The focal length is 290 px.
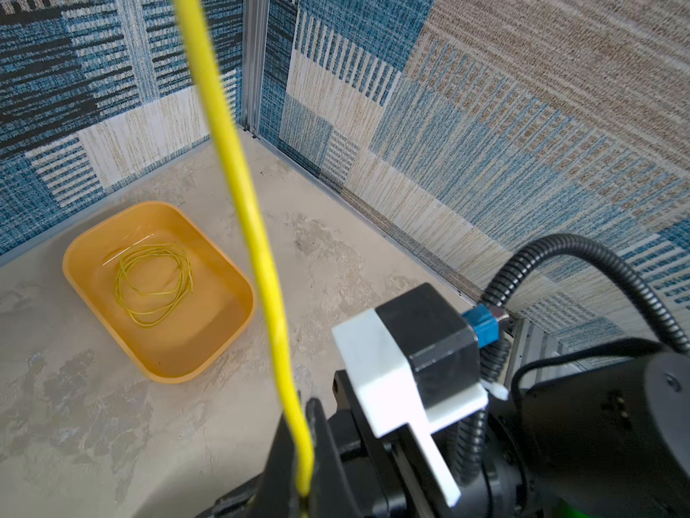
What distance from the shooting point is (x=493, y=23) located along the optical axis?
38.4cm

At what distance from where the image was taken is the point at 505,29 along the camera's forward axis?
38.2 centimetres

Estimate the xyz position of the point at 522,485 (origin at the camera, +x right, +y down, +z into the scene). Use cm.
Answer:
(9.0, 10.9, 16.7)

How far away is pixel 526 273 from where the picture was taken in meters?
0.126

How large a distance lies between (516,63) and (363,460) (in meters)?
0.461

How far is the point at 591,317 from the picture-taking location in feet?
1.857

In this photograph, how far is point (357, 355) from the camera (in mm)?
103

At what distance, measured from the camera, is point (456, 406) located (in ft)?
0.376

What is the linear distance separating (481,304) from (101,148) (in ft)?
1.891

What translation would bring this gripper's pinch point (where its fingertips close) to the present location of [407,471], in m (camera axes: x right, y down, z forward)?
(0.042, 0.045, 0.050)

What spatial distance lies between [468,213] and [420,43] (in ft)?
0.892

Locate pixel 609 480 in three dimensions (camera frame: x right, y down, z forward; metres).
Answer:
(0.102, 0.081, 0.133)

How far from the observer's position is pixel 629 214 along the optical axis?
17.39 inches

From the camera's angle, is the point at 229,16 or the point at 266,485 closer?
the point at 266,485

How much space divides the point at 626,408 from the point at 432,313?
84 mm

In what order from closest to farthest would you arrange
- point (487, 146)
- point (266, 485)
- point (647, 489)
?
point (266, 485)
point (647, 489)
point (487, 146)

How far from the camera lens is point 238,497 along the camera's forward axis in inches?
5.49

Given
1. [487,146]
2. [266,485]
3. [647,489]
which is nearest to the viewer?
[266,485]

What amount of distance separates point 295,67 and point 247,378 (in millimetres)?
538

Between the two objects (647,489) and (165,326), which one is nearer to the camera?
(647,489)

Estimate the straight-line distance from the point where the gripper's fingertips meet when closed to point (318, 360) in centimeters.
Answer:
36.8

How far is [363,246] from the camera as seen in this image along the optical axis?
0.590m

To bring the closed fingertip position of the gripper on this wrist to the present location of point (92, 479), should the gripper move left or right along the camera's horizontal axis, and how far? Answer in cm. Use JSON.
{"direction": "left", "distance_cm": 26.7}

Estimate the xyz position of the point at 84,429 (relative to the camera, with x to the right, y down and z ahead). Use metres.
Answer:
(-0.309, 0.190, 0.309)

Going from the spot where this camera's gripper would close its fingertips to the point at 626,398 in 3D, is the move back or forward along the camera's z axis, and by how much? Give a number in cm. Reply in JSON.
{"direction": "forward", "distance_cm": 3.3}

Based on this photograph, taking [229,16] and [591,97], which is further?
[229,16]

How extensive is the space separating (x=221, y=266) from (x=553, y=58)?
49.7 cm
